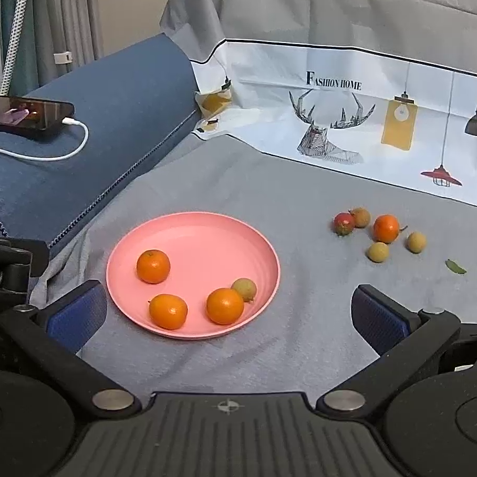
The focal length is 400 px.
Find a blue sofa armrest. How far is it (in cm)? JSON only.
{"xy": [65, 163], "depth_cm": 45.8}
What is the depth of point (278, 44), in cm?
78.0
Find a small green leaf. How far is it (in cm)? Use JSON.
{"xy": [455, 266], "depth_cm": 47.0}
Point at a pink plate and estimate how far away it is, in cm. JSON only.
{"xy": [197, 247], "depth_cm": 50.3}
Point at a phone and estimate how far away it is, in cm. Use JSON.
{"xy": [18, 115], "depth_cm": 45.1}
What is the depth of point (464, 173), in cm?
65.2
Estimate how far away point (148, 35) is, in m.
1.118
